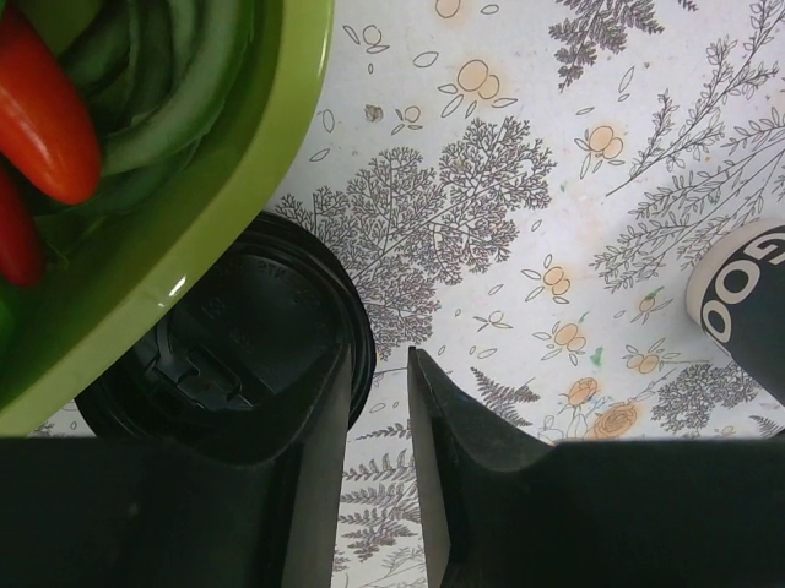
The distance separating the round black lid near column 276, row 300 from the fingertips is 1.5 inches.
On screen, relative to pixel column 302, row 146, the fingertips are lower.
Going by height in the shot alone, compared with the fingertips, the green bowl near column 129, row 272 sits higher.
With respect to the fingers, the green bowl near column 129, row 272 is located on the left.
